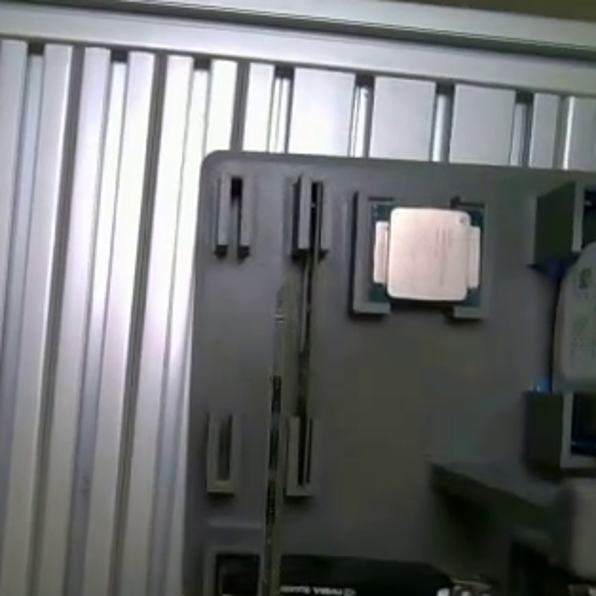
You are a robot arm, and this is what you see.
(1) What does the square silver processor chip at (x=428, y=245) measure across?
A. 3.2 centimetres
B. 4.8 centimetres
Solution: B
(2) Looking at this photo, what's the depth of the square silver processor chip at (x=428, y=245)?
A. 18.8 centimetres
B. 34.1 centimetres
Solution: B
